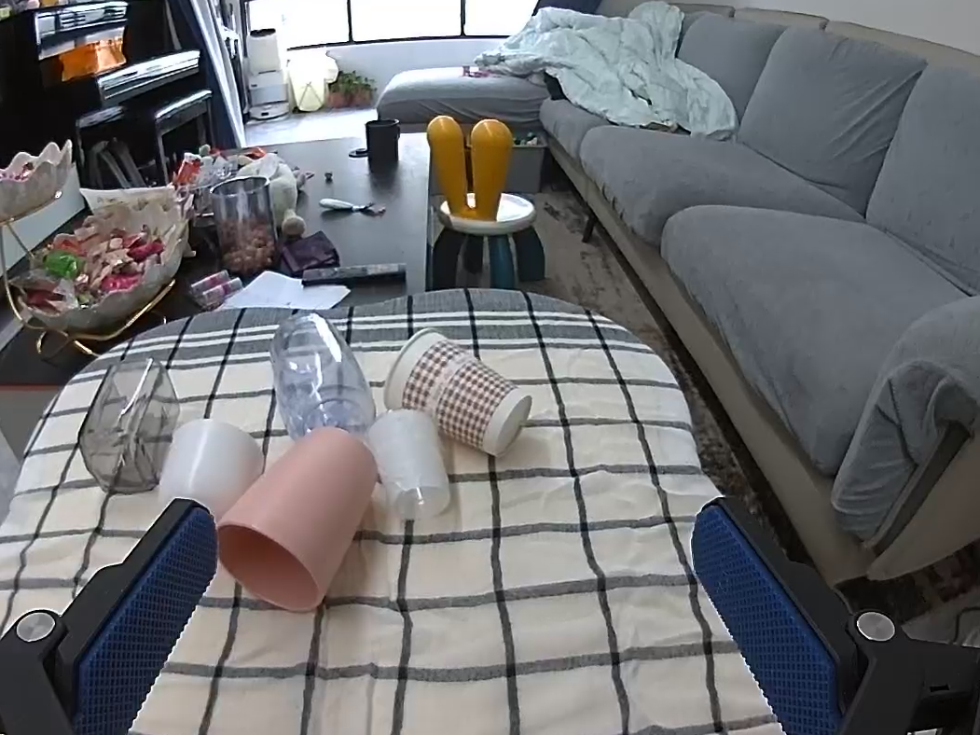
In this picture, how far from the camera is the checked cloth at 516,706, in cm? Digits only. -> 25.7
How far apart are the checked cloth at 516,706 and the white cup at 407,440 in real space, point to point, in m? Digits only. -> 0.184
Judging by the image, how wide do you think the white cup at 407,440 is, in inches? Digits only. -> 1.6
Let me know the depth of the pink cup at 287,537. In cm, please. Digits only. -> 27.8
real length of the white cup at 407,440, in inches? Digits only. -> 3.0
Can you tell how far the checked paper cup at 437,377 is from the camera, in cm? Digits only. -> 40.6
